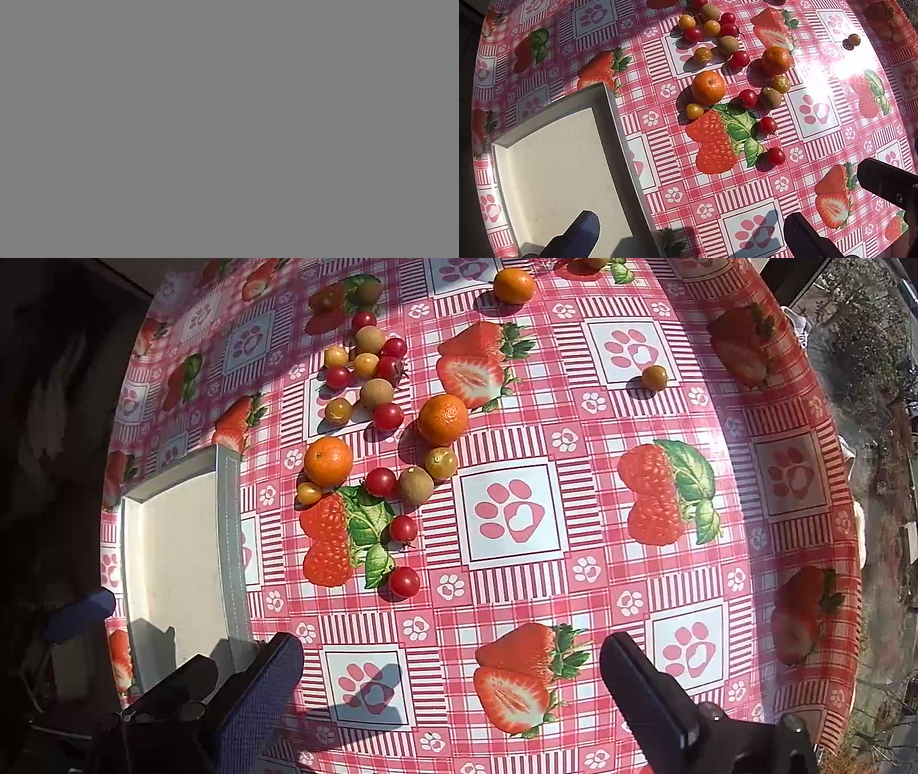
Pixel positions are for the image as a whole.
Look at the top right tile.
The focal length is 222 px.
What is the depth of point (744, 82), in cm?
26.8
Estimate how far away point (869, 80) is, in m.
0.263
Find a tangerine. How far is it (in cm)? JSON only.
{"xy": [708, 87], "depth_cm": 23.6}
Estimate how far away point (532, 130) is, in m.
0.269
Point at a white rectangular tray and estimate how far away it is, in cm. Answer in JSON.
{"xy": [562, 191], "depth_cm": 26.0}
